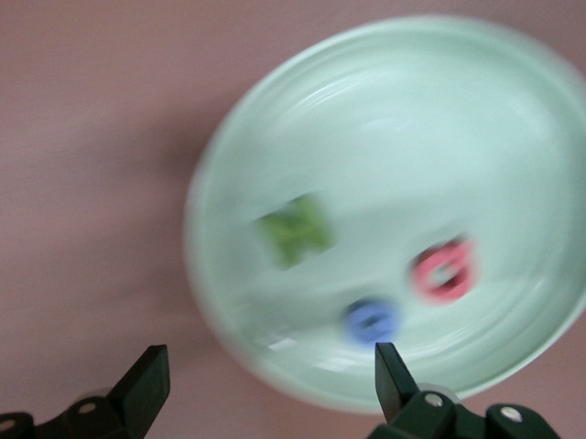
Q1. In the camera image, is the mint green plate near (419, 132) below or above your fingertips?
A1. above

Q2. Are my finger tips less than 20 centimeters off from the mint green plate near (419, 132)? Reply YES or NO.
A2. YES

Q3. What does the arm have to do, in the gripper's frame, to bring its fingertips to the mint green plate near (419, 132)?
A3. right: 7.2 centimeters; up: 10.1 centimeters; forward: 2.0 centimeters

